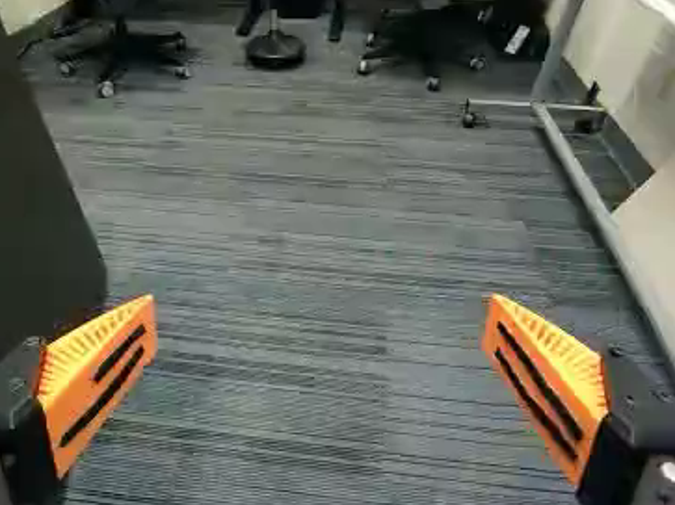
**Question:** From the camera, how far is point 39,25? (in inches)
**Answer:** About 93.4 inches from the camera.

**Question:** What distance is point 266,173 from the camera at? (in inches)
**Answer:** Point 266,173 sits about 64.0 inches away.

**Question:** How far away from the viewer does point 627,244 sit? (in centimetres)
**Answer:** Close to 137.4 centimetres.

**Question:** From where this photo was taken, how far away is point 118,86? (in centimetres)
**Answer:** Estimated at 201.6 centimetres.

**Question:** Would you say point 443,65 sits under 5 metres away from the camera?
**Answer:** yes

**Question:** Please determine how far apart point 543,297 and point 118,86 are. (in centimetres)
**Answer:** That's roughly 202.0 centimetres.

